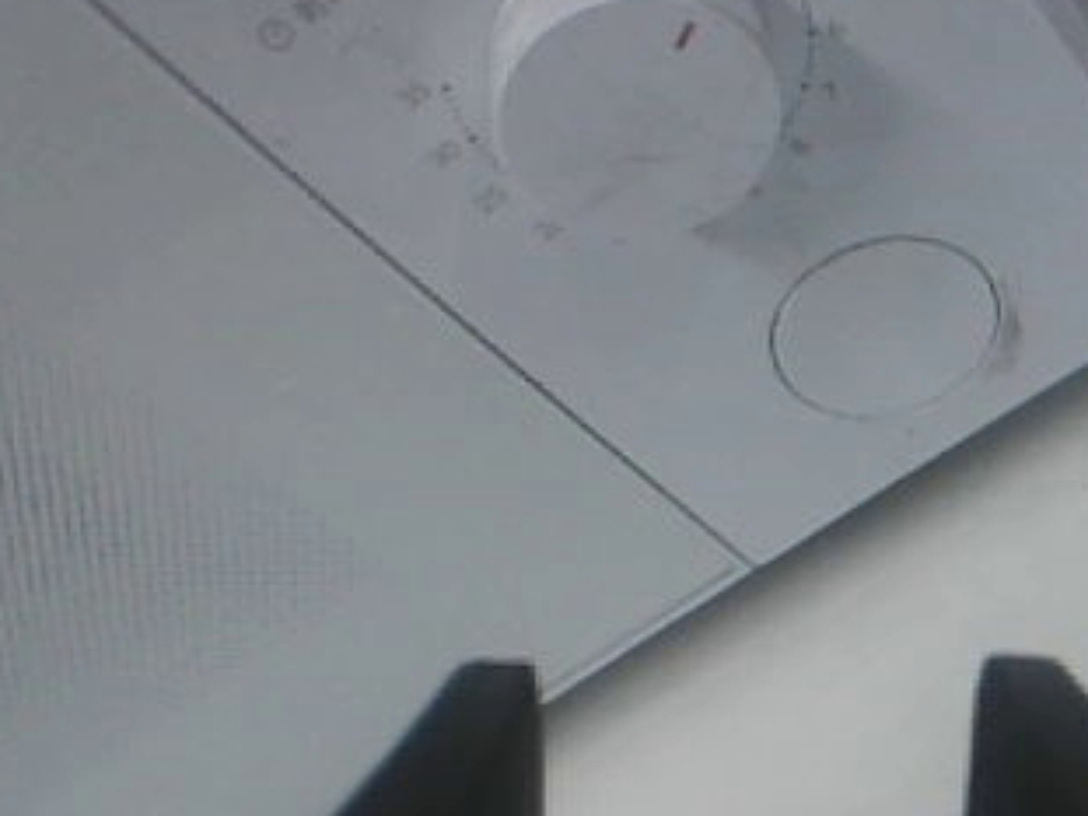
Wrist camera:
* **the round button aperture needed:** 4 cm
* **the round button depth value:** 27 cm
